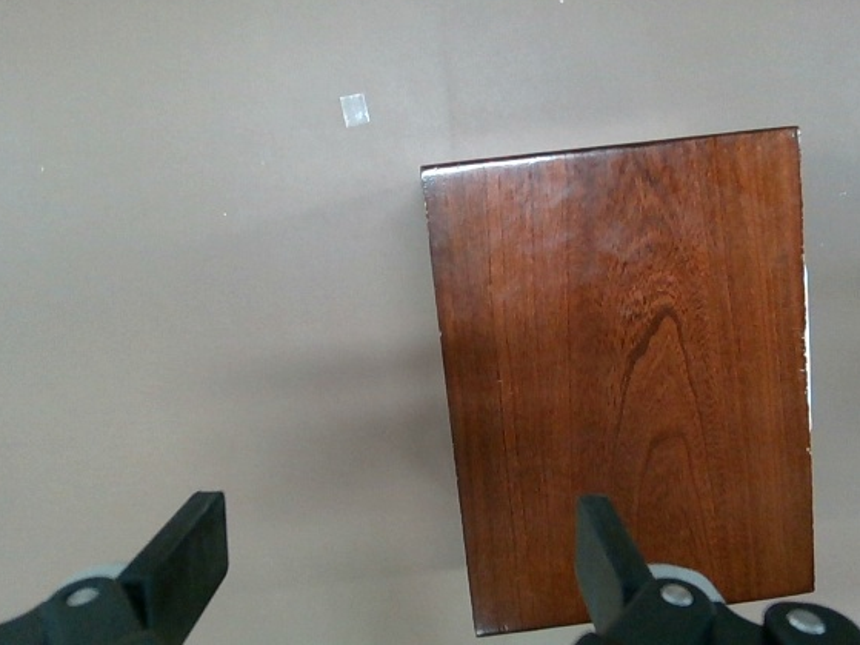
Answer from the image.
### What translation, sideways and vertical only, points the jaws at the block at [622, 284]? Use a full sentence.
The lateral and vertical move bringing the gripper in line with the block is 13.3 centimeters to the right and 4.0 centimeters up.

### How far is the block from where the picture was taken? Use a full sentence.
The distance between the lens and the block is 40.4 centimeters.

